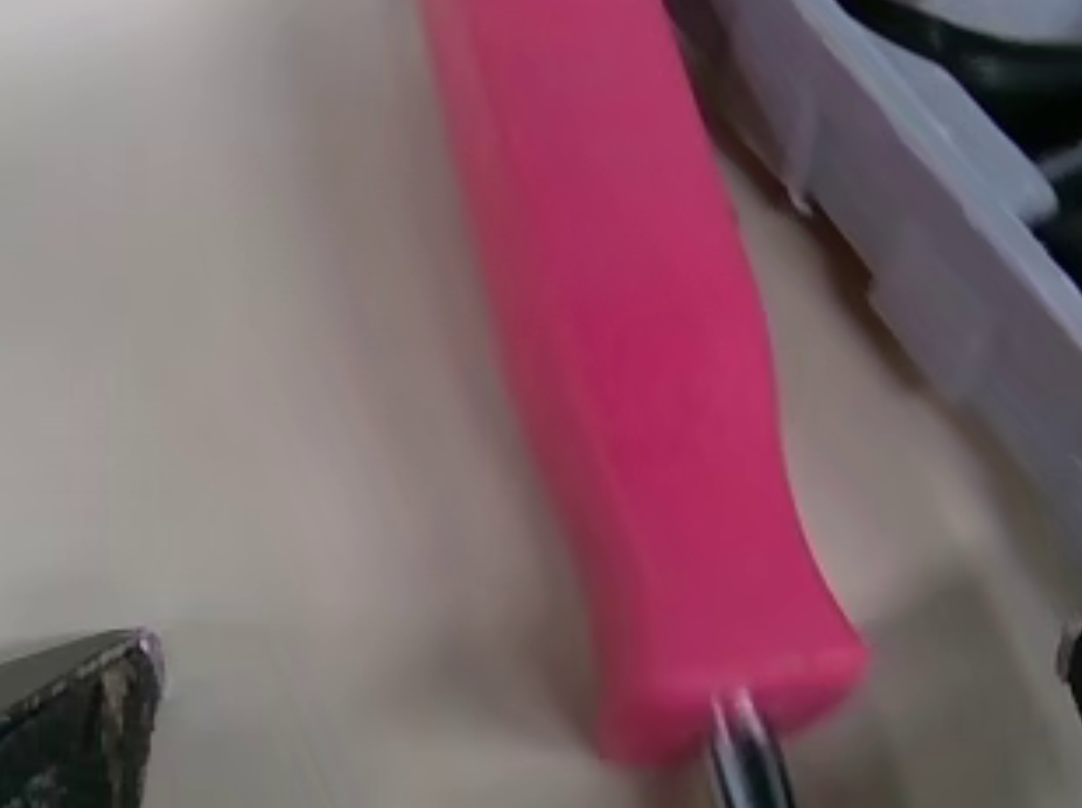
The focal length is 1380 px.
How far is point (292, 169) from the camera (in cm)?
13.9
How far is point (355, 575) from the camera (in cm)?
11.7
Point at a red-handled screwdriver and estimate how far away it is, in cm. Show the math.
Position in the image: (639, 358)
Opposite edges: (592, 633), (819, 574)
Span in pixels = sqrt((819 - 592)**2 + (633 - 574)**2) = 235 px
Actual span ~ 1.7 cm
Depth = focal length * actual span / span in pixels = 1380 * 1.7 / 235 = 10.0 cm
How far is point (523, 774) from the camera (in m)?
0.110
